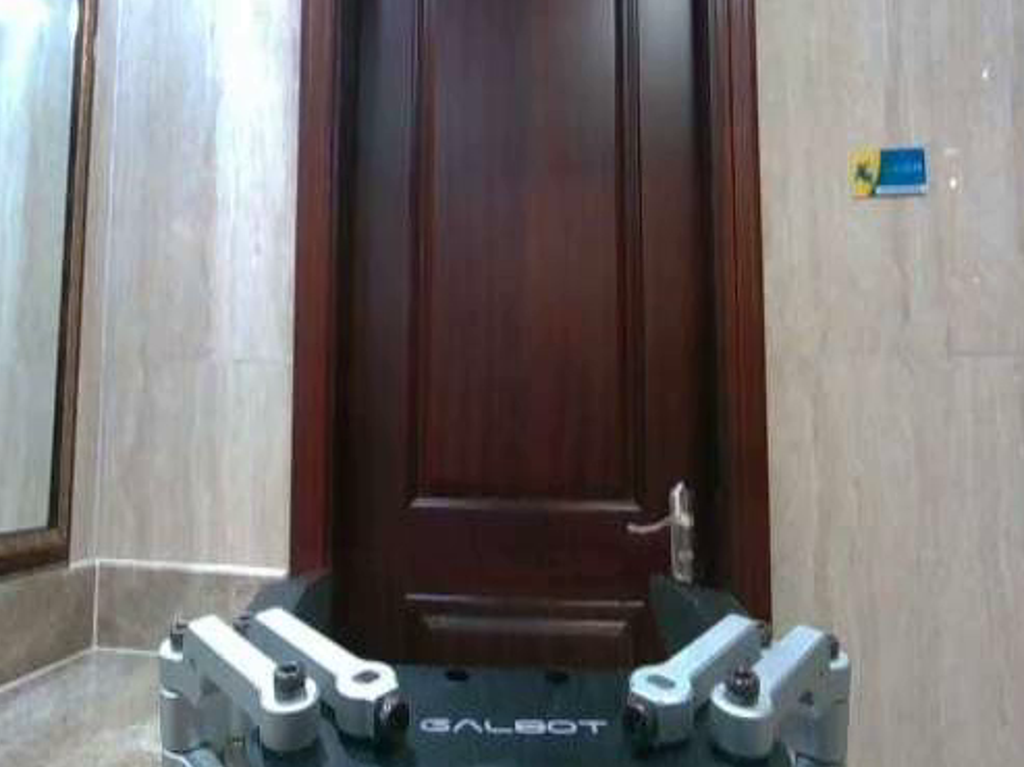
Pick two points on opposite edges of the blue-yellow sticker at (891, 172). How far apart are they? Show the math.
Real size: about 12.5 cm
Opposite edges: (850, 174), (927, 171)
Apparent size = sqrt((927 - 850)^2 + (174 - 171)^2) = 77 px
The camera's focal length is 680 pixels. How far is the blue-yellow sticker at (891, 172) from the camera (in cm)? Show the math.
Depth = focal length * real size / apparent size = 680 * 12.5 / 77 = 110.4 cm
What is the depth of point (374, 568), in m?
1.271
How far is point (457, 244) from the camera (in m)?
1.308
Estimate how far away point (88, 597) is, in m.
1.181
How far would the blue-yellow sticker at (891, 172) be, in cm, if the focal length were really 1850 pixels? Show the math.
Depth = focal length * real size / apparent size = 1850 * 12.5 / 77 = 300.3 cm
